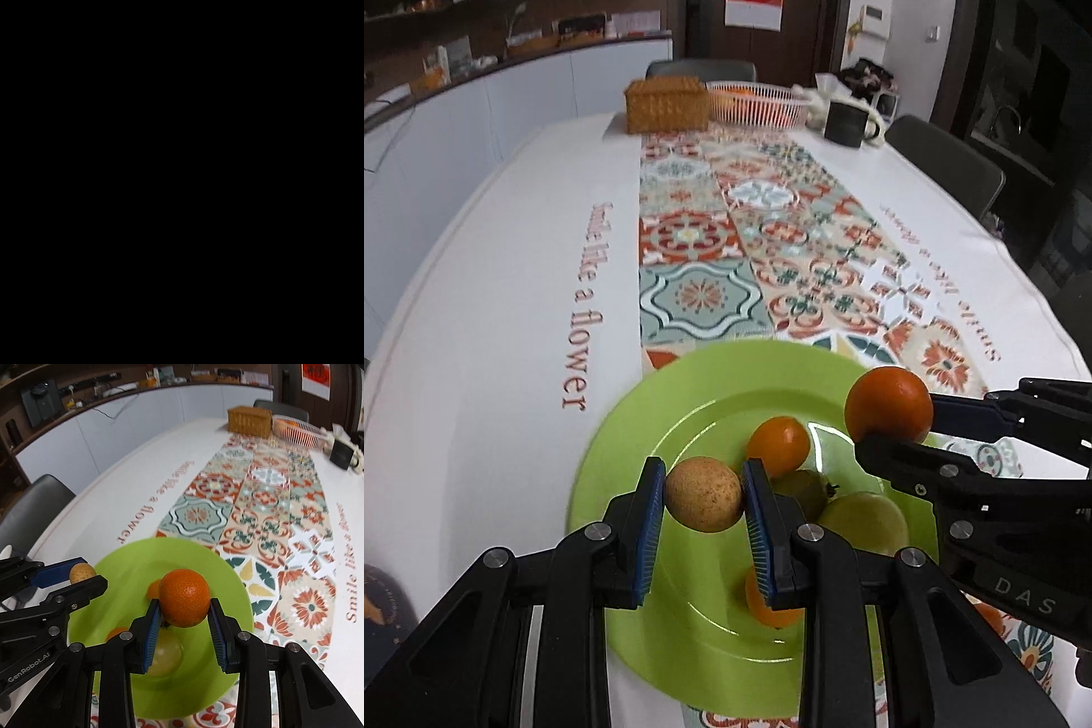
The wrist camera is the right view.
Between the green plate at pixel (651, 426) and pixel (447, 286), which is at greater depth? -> pixel (447, 286)
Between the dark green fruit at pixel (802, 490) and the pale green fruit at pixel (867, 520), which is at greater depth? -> the dark green fruit
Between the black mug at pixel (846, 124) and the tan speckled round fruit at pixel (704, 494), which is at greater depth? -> the black mug
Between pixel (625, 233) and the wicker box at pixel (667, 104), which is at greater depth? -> the wicker box at pixel (667, 104)
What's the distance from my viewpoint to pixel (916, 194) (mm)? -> 492mm
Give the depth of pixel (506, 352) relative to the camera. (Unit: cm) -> 22.7cm
